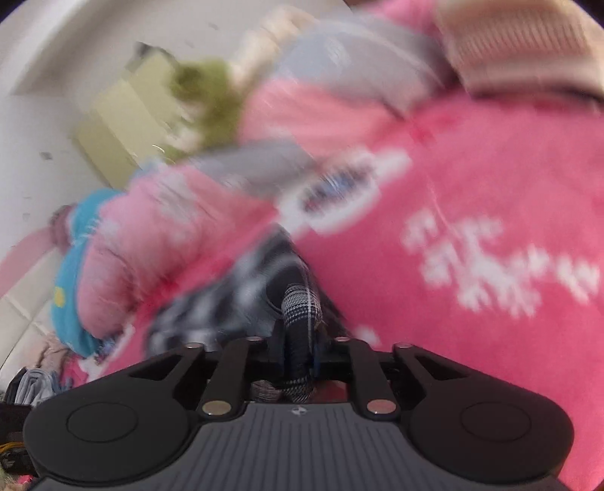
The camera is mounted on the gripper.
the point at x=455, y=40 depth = 29 centimetres
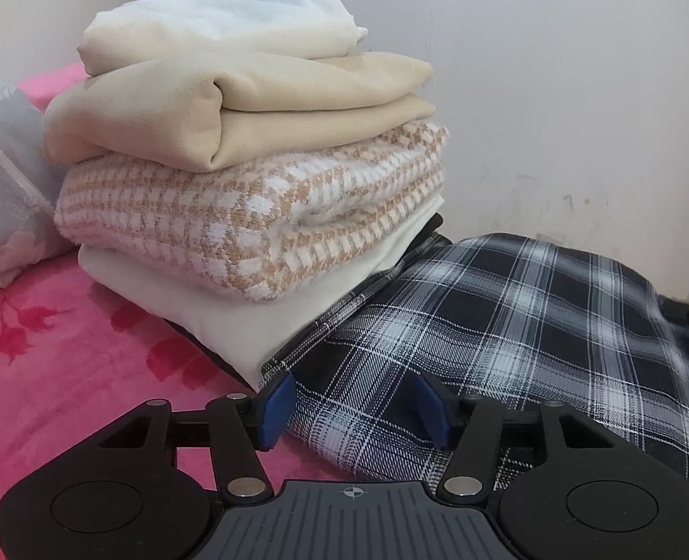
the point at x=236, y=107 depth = 13 centimetres
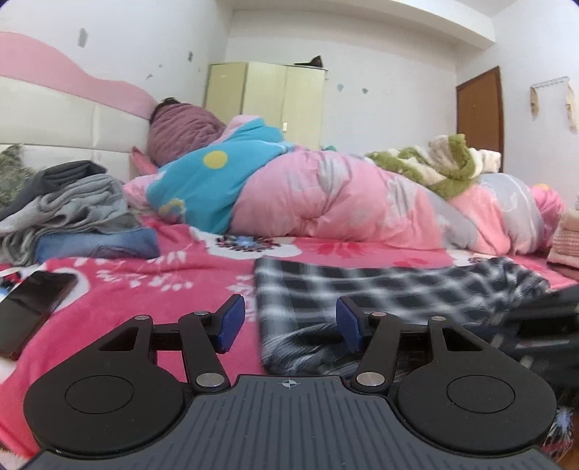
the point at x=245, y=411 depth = 5 centimetres
